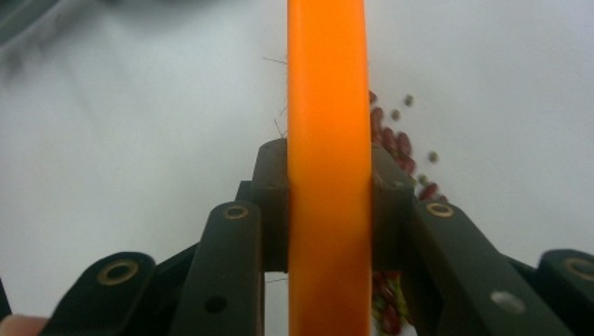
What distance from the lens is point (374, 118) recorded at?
176 mm

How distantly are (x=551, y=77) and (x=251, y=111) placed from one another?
169 millimetres

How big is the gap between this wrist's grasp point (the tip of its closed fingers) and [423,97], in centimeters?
10.0

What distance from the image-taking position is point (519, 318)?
0.142 ft

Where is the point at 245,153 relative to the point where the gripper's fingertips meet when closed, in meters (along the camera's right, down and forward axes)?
(-0.040, -0.016, 0.078)

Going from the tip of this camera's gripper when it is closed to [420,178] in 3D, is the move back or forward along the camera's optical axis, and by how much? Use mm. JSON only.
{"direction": "forward", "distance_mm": 52}

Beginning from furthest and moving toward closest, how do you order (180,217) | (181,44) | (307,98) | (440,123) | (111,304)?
(181,44) → (180,217) → (440,123) → (307,98) → (111,304)

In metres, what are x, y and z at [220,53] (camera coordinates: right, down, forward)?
(-0.052, -0.079, 0.210)

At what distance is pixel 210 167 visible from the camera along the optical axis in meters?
0.194

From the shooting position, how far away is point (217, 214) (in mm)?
70

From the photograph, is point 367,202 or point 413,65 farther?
point 413,65

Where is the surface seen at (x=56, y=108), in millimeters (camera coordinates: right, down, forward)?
(-185, -46, 233)

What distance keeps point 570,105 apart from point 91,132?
299mm

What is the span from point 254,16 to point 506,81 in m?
0.162

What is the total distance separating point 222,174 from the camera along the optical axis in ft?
0.627

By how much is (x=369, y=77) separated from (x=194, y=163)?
0.122m

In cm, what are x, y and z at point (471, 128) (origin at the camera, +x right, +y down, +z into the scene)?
(9.5, -2.2, 16.5)

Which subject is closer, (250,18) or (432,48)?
(432,48)

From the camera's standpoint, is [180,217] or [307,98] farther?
[180,217]

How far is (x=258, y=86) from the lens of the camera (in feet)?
0.651

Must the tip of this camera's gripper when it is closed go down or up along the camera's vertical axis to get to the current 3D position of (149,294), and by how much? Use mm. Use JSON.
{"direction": "down", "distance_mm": 17}

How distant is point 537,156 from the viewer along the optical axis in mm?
155

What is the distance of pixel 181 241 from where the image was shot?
0.616ft

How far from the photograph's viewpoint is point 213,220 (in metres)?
0.068

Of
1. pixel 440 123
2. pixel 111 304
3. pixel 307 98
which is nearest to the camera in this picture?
pixel 111 304

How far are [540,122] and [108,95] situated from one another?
27.6 cm

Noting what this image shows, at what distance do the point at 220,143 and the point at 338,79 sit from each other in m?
0.134
